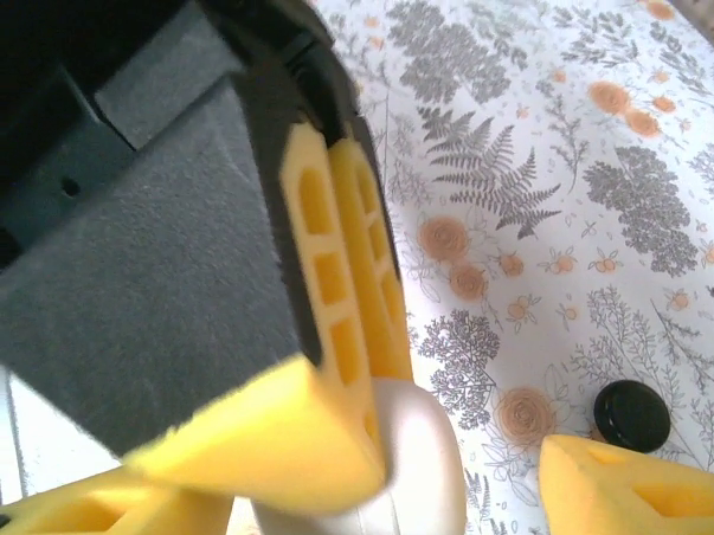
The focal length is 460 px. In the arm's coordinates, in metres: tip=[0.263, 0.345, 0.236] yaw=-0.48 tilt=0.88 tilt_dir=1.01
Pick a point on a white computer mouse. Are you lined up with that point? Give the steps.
White computer mouse: pixel (411, 526)
Spot straight below the gripper: (388, 459)
Offset right in the picture: about 0.003 m
Offset up in the picture: about -0.012 m
Picture right, in the arm's axes = (cos(yaw), sin(yaw)) = (cos(-0.48), sin(-0.48)) = (0.887, -0.462)
Picture up, in the arm's axes = (-sin(yaw), cos(yaw)) = (0.462, 0.887)
Move = offset right * picture right + offset up * picture up = 0.003 * (0.887, -0.462) + (-0.012) * (0.462, 0.887) = (-0.003, -0.012) m
Target = tip + move = (0.263, 0.345) + (-0.003, -0.012) = (0.260, 0.333) m
Length of the move = sqrt((-0.003)^2 + (-0.012)^2) = 0.012 m
Lined up (within 0.02 m)? 0.012 < 0.02, so yes
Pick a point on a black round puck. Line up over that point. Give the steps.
Black round puck: pixel (632, 419)
Spot straight below the gripper: (388, 459)
Offset right in the picture: about 0.184 m
Offset up in the picture: about 0.037 m
Picture right, in the arm's axes = (cos(yaw), sin(yaw)) = (cos(-0.48), sin(-0.48)) = (0.887, -0.462)
Picture up, in the arm's axes = (-sin(yaw), cos(yaw)) = (0.462, 0.887)
Move = offset right * picture right + offset up * picture up = 0.184 * (0.887, -0.462) + 0.037 * (0.462, 0.887) = (0.180, -0.052) m
Target = tip + move = (0.263, 0.345) + (0.180, -0.052) = (0.443, 0.293) m
Length of the move = sqrt(0.180^2 + (-0.052)^2) = 0.187 m
Already lined up (within 0.02 m)? 0.187 >= 0.02, so no
